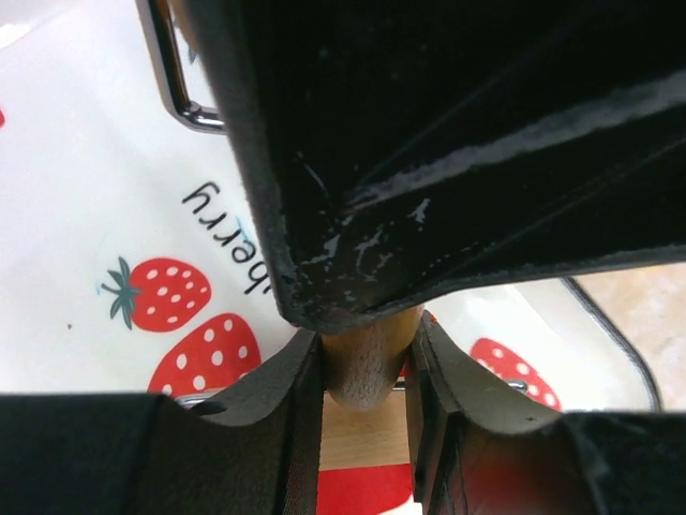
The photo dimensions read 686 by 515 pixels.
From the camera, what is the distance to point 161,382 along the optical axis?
0.656 feet

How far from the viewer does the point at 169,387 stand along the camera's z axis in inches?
7.87

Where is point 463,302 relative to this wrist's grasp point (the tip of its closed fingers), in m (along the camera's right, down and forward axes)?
(0.047, 0.001, 0.065)

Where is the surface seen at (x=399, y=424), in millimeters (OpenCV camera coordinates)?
(19, 55, 151)

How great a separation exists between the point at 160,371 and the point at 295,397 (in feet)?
0.451

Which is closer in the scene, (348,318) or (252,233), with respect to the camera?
(348,318)

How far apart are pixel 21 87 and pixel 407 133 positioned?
232 millimetres

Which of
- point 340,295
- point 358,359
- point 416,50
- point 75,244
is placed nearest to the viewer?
point 416,50

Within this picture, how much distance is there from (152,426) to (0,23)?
257 mm

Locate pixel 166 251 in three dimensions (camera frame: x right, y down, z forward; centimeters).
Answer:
(-7.7, -0.3, 20.7)

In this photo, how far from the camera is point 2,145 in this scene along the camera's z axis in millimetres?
208

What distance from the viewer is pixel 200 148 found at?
21.5 cm

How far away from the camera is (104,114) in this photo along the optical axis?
21.4 centimetres

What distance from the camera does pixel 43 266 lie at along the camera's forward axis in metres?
0.203

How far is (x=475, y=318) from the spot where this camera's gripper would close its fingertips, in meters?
0.083

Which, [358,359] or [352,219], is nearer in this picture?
[352,219]

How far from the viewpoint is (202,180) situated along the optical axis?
213mm

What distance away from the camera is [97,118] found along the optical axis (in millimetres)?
213

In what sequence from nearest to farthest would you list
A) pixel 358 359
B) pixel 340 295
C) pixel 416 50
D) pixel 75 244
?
1. pixel 416 50
2. pixel 340 295
3. pixel 358 359
4. pixel 75 244

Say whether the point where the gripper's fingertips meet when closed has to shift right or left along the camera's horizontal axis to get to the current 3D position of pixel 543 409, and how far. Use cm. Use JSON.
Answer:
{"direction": "right", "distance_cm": 2.3}

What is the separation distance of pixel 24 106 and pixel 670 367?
1.076 ft

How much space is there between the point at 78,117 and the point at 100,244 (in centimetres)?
5.8

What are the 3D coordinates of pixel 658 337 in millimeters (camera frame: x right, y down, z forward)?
(159, 40, 222)

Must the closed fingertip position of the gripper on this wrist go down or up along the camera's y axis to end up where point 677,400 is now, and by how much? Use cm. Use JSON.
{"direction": "down", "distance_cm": 5.2}

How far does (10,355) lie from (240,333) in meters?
0.092

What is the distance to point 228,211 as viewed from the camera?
0.212 m

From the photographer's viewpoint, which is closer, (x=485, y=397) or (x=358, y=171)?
(x=358, y=171)
